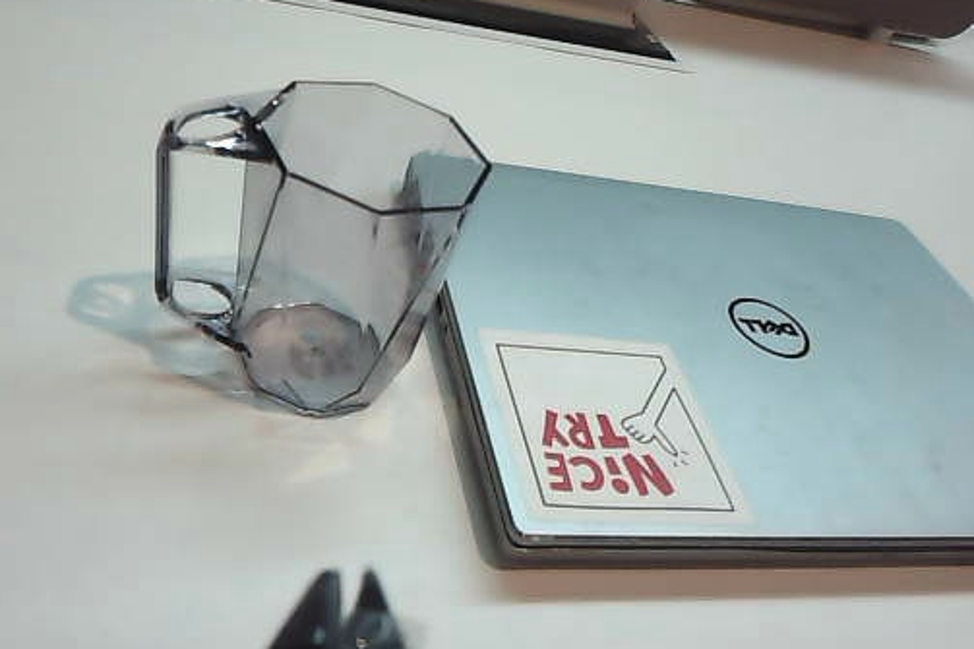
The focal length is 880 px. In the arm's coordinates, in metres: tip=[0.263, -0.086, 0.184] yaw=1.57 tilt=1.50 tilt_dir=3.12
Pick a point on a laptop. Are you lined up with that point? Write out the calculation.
Laptop: pixel (767, 369)
Where the gripper would land if it went straight down: below the image
Gap right in the image ≈ 0.194 m
Gap up in the image ≈ 0.242 m
Image right, in the arm's axes = (cos(yaw), sin(yaw)) = (cos(1.57), sin(1.57)) = (0.001, 1.000)
Image up, in the arm's axes = (-sin(yaw), cos(yaw)) = (-1.000, 0.001)
Move = gap right × image right + gap up × image up = 0.194 × (0.001, 1.000) + 0.242 × (-1.000, 0.001) = (-0.242, 0.194) m
New position = tip + move = (0.263, -0.086) + (-0.242, 0.194) = (0.021, 0.108) m
Length of the move = √((-0.242)² + 0.194²) = 0.310 m
Lined up (within 0.02 m)? 0.310 ≥ 0.02, so no
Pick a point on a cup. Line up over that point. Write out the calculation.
Cup: pixel (332, 252)
Where the gripper would land if it went straight down: below the image
Gap right in the image ≈ -0.007 m
Gap up in the image ≈ 0.170 m
Image right, in the arm's axes = (cos(yaw), sin(yaw)) = (cos(1.57), sin(1.57)) = (0.001, 1.000)
Image up, in the arm's axes = (-sin(yaw), cos(yaw)) = (-1.000, 0.001)
Move = gap right × image right + gap up × image up = -0.007 × (0.001, 1.000) + 0.170 × (-1.000, 0.001) = (-0.170, -0.007) m
New position = tip + move = (0.263, -0.086) + (-0.170, -0.007) = (0.093, -0.093) m
Length of the move = √((-0.170)² + (-0.007)²) = 0.170 m
Lined up already (within 0.02 m)? 0.170 ≥ 0.02, so no
